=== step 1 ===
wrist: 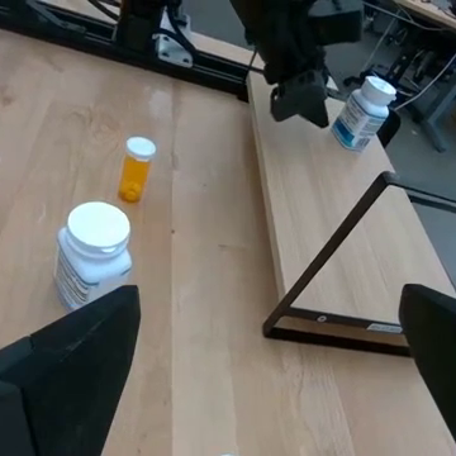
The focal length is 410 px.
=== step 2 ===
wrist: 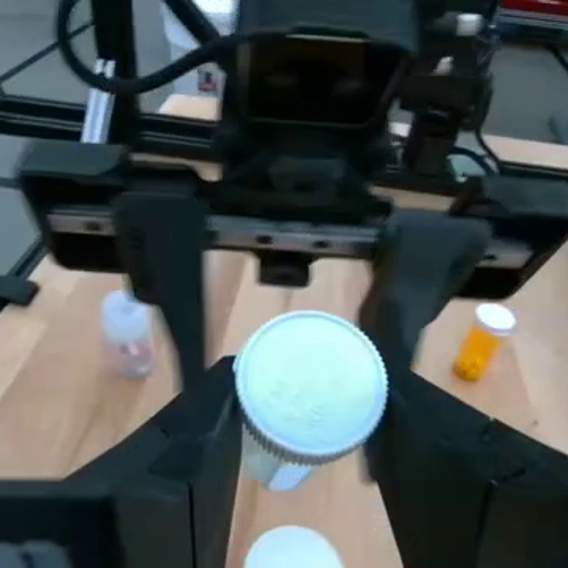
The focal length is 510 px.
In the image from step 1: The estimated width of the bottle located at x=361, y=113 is 55 mm.
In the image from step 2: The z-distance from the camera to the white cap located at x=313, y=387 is 91 mm.
